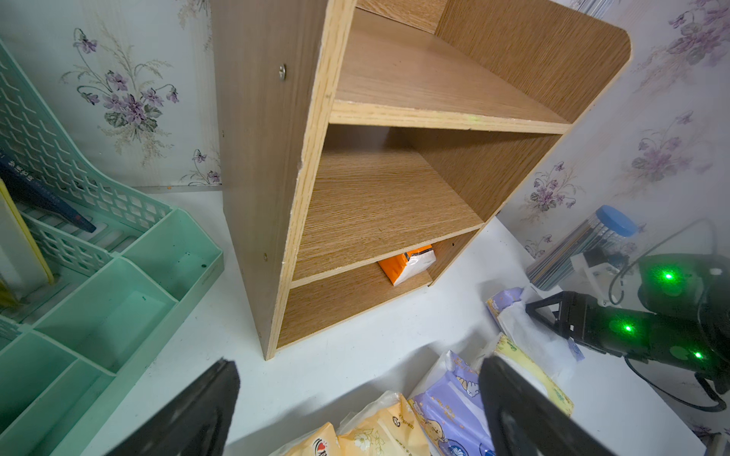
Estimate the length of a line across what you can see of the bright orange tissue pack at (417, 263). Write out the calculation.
Real size ≈ 9.2 cm
Edge pixels: (385, 274), (435, 257)
Size in pixels = √((435 - 385)² + (274 - 257)²) = 53 px
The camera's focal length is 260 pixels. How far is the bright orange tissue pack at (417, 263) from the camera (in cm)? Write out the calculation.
Distance = focal length · real size / size in pixels = 260 · 9.2 / 53 = 45.1 cm
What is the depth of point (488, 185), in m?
0.37
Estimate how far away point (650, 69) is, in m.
0.54
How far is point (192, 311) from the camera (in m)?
0.34
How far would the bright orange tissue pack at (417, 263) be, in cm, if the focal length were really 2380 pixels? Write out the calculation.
Distance = focal length · real size / size in pixels = 2380 · 9.2 / 53 = 413.1 cm
